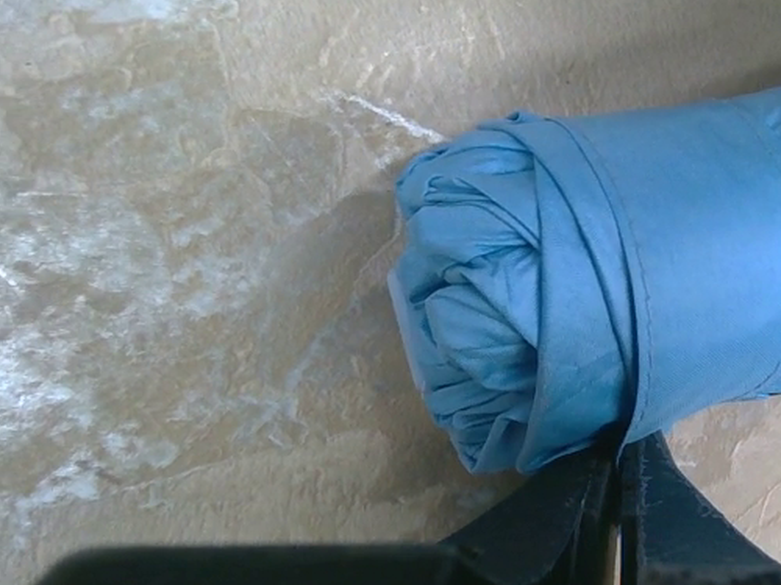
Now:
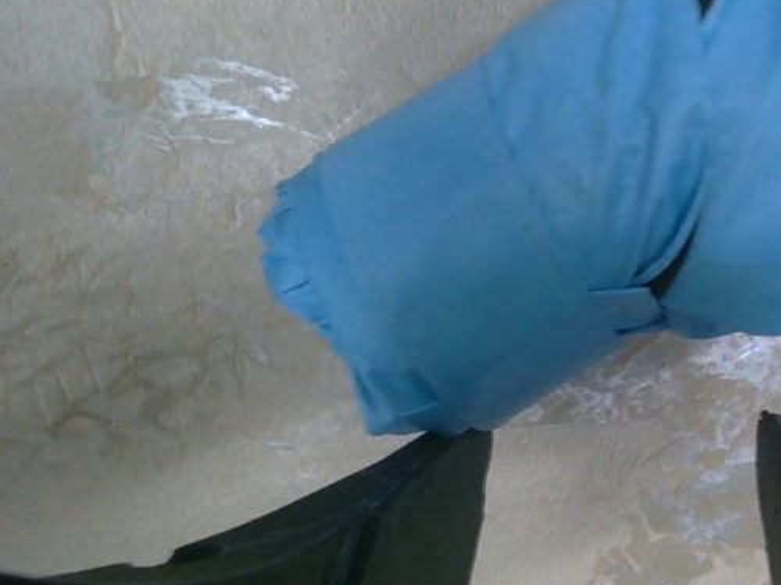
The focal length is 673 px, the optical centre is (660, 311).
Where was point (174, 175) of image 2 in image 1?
out of view
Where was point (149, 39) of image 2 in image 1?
out of view
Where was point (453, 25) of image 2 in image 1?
out of view
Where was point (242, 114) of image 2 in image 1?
out of view
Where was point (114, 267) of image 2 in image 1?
out of view
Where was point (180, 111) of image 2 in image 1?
out of view
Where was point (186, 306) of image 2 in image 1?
out of view
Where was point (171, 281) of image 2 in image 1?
out of view
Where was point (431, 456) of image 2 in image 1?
on the gripper
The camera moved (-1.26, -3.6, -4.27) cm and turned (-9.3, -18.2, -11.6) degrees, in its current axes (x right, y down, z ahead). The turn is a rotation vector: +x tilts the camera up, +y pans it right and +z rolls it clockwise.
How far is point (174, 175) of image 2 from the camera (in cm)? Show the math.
Same point in image 1: out of view, so can't triangulate
Estimated depth ≈ 13.8 cm
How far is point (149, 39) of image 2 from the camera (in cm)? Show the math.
Same point in image 1: out of view, so can't triangulate
Estimated depth ≈ 12.8 cm
